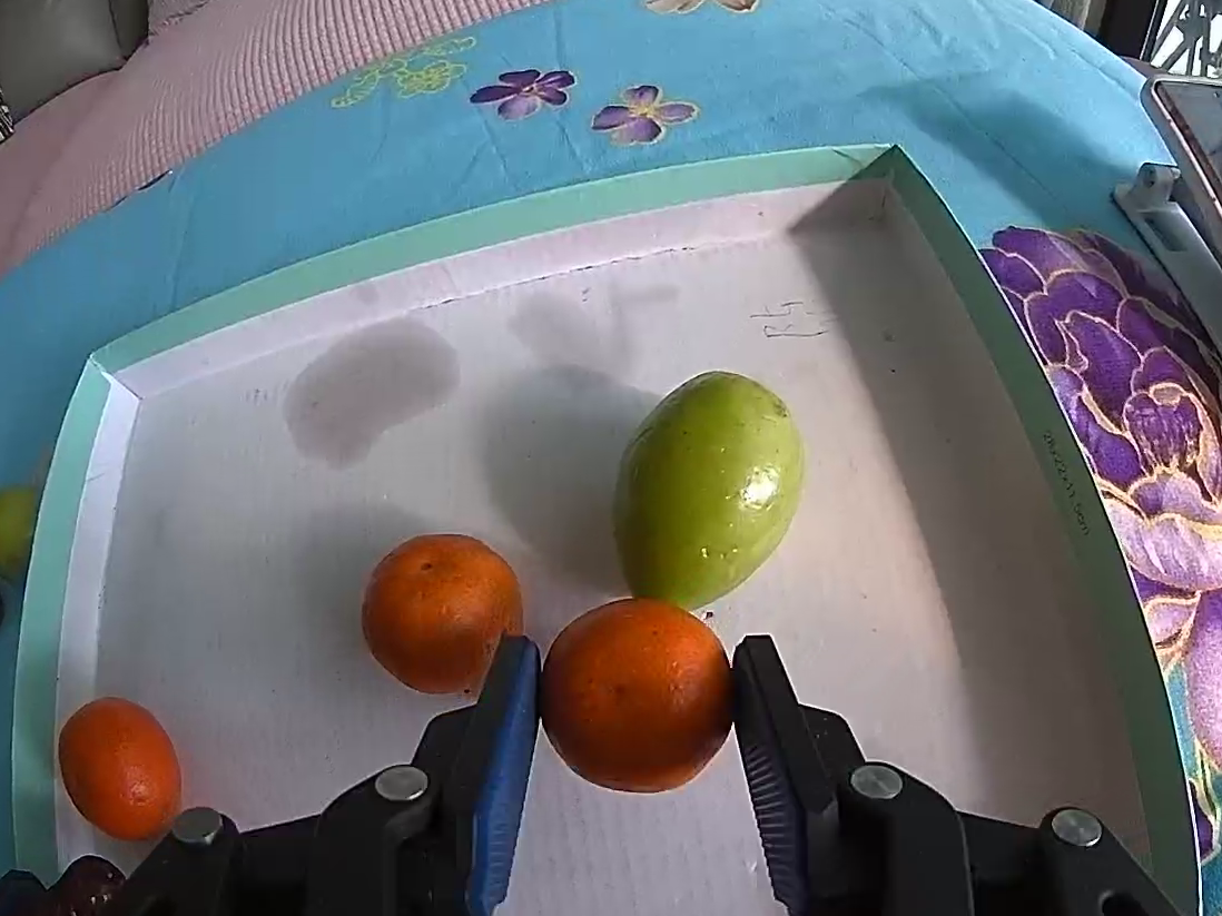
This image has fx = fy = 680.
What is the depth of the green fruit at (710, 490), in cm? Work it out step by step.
True span ≈ 3.8 cm
Endpoints: (619, 468), (794, 512)
Span in the image = sqrt((794 - 619)^2 + (512 - 468)^2) = 180 px
Distance from the camera = focal length * true span / span in the image = 680 * 3.8 / 180 = 14.4 cm
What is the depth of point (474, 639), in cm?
13.5
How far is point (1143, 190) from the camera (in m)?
0.192
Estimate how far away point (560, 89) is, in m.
0.267
